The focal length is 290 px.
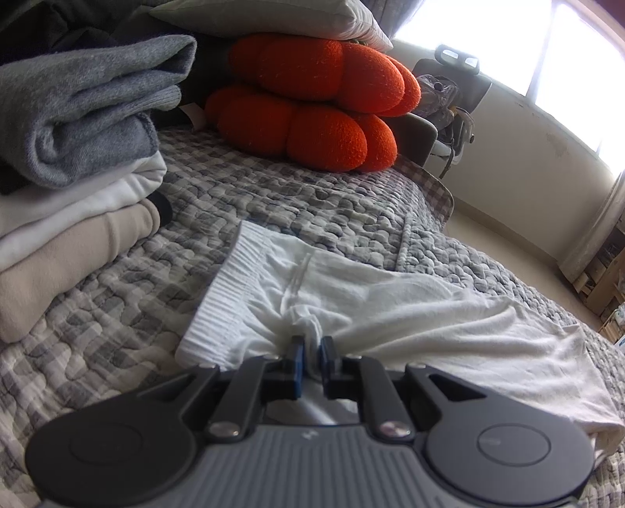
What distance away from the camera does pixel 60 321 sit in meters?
0.127

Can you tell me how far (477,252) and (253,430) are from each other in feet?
1.070

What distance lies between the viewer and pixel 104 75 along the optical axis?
8.5cm

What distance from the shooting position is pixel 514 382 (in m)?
0.142

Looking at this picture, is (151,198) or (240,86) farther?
(240,86)

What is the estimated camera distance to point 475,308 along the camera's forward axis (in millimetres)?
189

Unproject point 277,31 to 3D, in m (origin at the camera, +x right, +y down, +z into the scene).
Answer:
(-0.049, -0.375, 0.330)

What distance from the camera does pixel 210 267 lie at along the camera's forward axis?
8.05 inches

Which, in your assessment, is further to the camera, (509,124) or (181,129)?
(509,124)

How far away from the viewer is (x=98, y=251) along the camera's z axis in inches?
6.10

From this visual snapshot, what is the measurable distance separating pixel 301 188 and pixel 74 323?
0.272 m

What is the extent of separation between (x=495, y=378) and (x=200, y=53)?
0.640 meters

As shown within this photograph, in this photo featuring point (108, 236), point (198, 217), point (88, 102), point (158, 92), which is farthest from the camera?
point (198, 217)

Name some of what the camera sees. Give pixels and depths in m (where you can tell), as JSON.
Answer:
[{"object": "pale pillow", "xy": [273, 15]}, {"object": "white garment", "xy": [390, 312], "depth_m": 0.173}, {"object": "quilt", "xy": [312, 203], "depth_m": 0.321}, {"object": "ribbed waistband", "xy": [226, 296], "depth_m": 0.143}]

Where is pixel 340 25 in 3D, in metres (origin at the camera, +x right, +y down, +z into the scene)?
(0.042, -0.338, 0.285)

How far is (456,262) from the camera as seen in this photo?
0.271 meters

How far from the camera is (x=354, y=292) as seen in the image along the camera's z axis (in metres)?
0.192

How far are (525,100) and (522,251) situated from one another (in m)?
1.188
